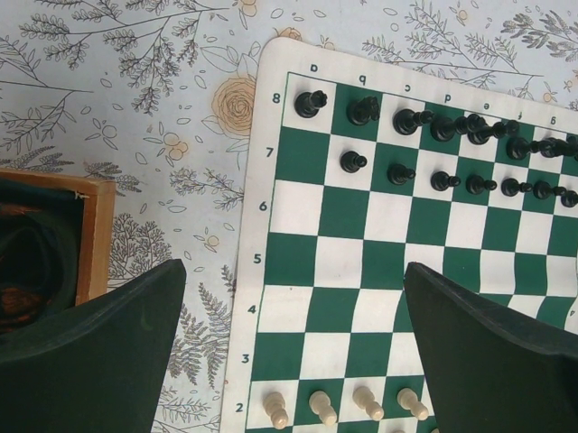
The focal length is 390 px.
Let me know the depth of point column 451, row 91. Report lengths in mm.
301 mm.
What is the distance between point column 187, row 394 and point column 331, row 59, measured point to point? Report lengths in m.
0.257 m.
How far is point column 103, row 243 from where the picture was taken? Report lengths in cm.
22.8 cm.
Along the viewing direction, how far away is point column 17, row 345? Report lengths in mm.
71 mm.
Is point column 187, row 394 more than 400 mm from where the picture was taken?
No.
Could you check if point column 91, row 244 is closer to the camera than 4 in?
No.
